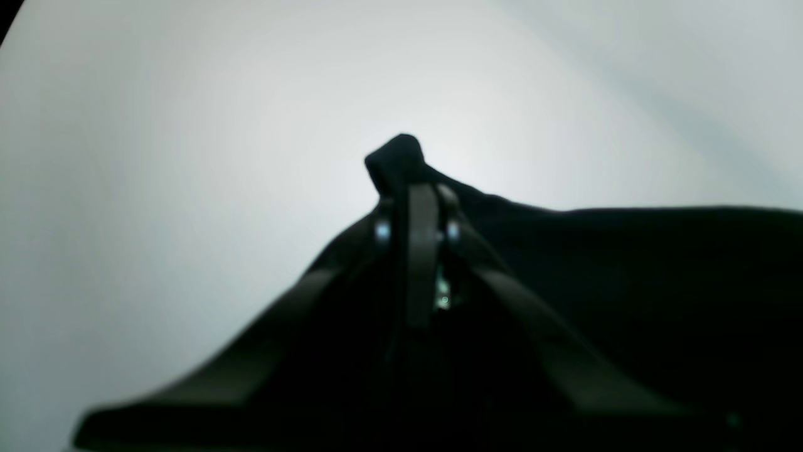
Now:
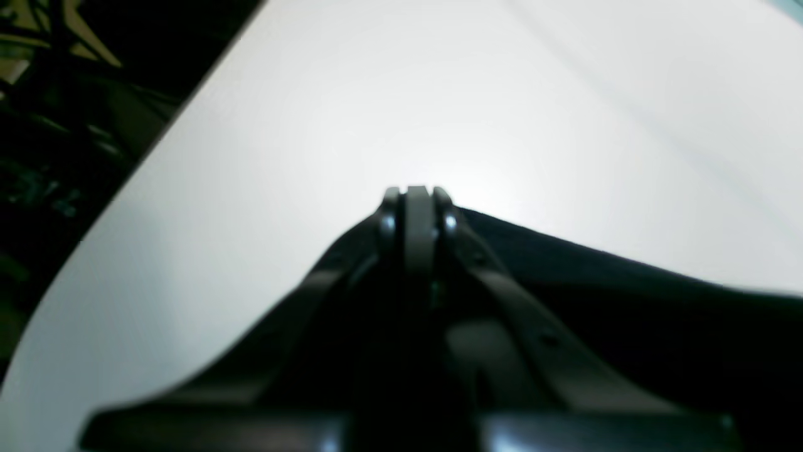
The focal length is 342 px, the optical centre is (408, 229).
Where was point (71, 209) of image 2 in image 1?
out of view
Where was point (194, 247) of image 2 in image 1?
out of view
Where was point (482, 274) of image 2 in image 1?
on the gripper
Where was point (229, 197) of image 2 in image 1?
out of view
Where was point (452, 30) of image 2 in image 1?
out of view
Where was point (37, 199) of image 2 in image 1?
out of view
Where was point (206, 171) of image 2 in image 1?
out of view
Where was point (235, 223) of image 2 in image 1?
out of view
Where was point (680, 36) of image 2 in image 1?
out of view
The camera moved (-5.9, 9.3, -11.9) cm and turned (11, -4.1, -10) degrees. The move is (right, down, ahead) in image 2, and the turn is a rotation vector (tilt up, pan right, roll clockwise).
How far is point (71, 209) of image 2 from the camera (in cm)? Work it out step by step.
In image 1: out of view, so can't triangulate
Depth by eye ≈ 81.8 cm
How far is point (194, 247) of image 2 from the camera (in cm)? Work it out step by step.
In image 1: out of view, so can't triangulate
Depth by eye ≈ 24.5 cm
